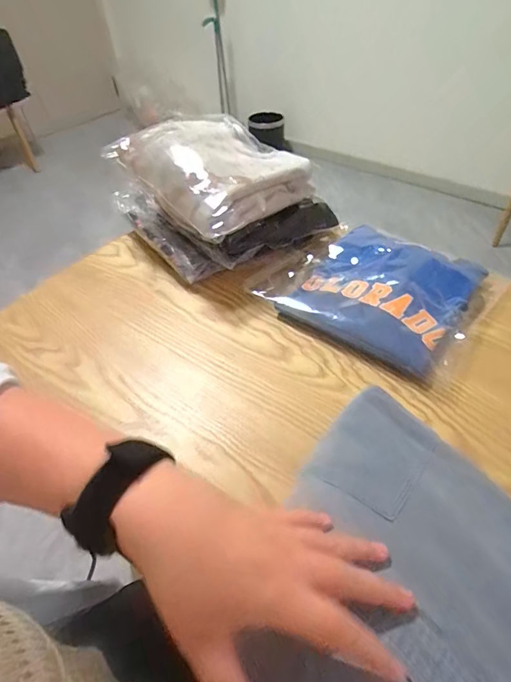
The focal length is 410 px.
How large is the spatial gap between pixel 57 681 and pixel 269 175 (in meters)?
0.570

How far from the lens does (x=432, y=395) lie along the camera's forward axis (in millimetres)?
460

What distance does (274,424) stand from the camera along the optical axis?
447 millimetres

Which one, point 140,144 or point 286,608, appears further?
point 140,144

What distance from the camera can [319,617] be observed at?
0.676ft

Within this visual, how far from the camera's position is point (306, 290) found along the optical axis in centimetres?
57.4

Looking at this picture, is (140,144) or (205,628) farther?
(140,144)

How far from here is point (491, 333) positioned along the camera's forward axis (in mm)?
522

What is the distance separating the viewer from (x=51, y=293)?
611mm

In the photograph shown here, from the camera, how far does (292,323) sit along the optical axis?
0.551 meters

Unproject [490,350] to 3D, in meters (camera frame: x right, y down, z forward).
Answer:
(0.287, 0.011, 0.501)

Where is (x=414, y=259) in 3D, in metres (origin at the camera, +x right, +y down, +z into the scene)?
(0.223, -0.114, 0.575)

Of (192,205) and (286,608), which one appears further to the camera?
(192,205)

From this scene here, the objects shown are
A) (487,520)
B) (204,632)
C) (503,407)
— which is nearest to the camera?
(204,632)

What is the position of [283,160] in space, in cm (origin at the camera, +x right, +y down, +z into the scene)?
(4.2, -27.9, 63.1)

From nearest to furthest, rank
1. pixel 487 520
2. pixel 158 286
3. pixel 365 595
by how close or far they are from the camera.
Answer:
1. pixel 365 595
2. pixel 487 520
3. pixel 158 286

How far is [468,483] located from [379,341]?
218 mm

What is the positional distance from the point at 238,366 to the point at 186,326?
102mm

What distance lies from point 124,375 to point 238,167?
33.2 centimetres

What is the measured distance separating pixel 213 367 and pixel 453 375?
0.927ft

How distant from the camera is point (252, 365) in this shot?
505mm

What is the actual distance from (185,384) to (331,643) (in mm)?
326

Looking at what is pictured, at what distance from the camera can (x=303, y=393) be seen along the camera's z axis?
0.470 metres
